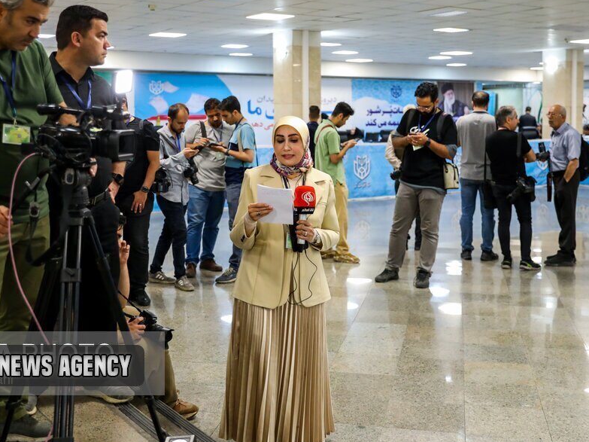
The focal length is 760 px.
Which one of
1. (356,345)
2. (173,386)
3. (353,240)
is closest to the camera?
(173,386)

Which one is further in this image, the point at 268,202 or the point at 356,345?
the point at 356,345

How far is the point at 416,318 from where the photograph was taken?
235 inches

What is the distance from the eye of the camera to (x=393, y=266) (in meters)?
7.39

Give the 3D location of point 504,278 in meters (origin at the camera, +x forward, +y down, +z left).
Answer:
(7.57, 0.57, -2.08)

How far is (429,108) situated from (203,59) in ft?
50.7

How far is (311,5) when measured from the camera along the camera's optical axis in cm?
1258

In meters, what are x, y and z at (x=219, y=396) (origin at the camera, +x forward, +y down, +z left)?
(4.18, 0.97, 0.42)

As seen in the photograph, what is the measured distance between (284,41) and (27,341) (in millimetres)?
14027

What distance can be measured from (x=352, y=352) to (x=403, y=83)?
22905mm

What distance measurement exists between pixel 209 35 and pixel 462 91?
48.0 feet

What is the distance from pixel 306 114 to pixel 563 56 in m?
8.58

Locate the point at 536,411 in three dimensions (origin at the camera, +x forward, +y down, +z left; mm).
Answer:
(3993, 996, -1267)

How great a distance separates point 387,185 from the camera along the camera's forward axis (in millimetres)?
16530

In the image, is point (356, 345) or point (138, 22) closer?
point (356, 345)

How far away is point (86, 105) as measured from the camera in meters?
3.45

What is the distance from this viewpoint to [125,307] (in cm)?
397

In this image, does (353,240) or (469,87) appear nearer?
(353,240)

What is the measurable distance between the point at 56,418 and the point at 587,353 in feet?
12.3

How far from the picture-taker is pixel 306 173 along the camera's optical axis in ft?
11.4

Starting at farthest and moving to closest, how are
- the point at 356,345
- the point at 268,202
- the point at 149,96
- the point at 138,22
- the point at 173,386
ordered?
1. the point at 149,96
2. the point at 138,22
3. the point at 356,345
4. the point at 173,386
5. the point at 268,202

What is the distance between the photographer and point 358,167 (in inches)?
626

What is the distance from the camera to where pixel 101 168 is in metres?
3.29
